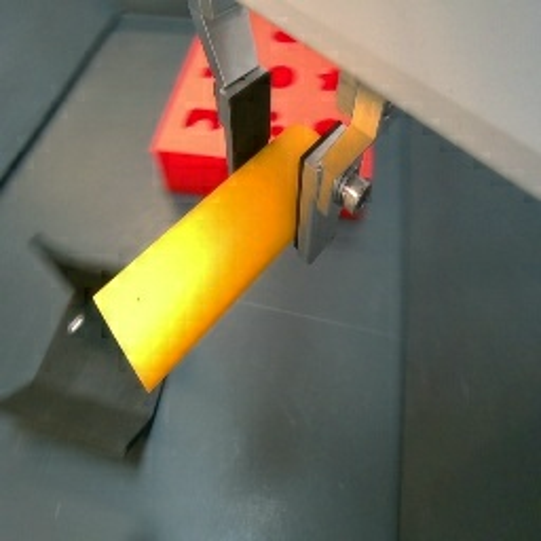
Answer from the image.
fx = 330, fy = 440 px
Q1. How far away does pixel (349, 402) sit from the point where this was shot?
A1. 0.28 m

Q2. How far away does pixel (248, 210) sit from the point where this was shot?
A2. 0.13 m

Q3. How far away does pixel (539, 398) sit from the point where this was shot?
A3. 0.20 m

